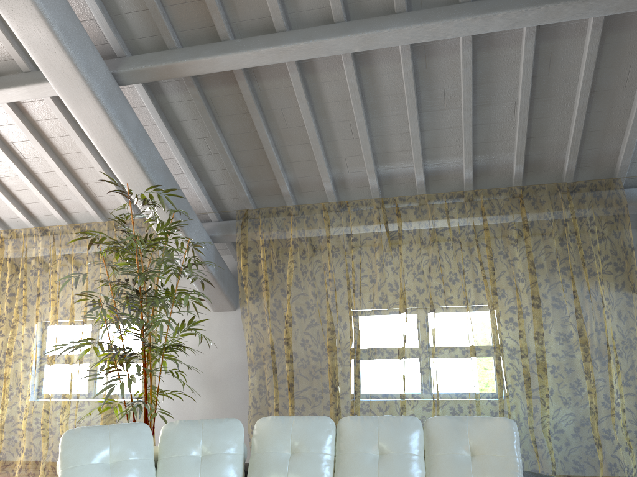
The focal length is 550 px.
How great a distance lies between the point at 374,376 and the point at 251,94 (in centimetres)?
746

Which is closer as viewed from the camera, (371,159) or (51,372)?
(371,159)

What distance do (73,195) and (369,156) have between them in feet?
10.3

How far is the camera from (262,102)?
4.57 metres

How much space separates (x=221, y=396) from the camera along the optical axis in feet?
19.8

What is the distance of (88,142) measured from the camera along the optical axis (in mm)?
5091

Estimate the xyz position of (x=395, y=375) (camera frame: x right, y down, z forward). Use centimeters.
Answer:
(148, 263, 1058)

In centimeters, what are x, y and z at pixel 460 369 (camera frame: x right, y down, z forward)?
(261, 240, 1012)

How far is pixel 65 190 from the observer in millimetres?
5689

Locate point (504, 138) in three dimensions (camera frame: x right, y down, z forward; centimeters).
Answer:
(157, -84, 465)

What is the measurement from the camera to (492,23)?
357 centimetres

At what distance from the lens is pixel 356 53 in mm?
4128

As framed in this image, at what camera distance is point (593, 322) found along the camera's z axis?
29.3ft

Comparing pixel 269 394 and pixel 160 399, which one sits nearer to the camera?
pixel 160 399

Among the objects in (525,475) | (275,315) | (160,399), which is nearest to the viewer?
(525,475)

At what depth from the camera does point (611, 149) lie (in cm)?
465

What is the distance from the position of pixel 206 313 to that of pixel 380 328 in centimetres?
530

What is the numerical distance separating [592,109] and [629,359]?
681 cm

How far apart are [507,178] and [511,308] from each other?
578 cm

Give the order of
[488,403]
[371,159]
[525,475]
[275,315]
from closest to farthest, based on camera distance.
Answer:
[525,475] < [371,159] < [488,403] < [275,315]

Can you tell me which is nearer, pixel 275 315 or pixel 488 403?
pixel 488 403

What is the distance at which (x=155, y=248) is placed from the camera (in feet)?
14.6

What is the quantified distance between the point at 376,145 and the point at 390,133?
0.58 ft
